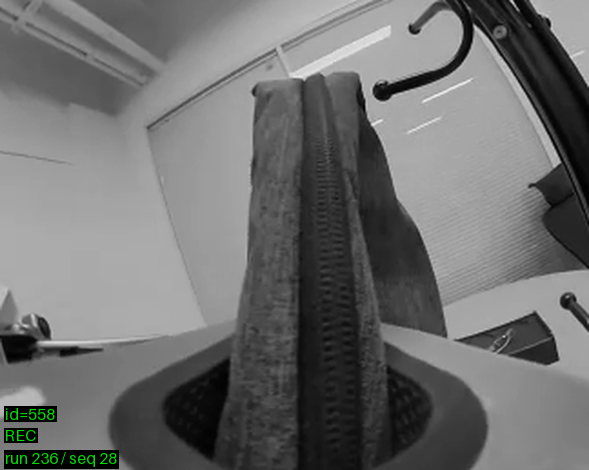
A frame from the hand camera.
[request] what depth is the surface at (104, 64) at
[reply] Approx. 1.31 meters
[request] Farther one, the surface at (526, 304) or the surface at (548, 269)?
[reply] The surface at (548, 269)
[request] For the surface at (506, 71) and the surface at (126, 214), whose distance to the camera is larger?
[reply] The surface at (126, 214)
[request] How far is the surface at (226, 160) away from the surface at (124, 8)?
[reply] Approx. 1.61 meters
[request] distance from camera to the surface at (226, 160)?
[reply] Approx. 1.54 meters
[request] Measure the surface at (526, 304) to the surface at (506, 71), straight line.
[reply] Approx. 1.17 meters
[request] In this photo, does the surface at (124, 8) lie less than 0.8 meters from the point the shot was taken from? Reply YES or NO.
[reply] NO
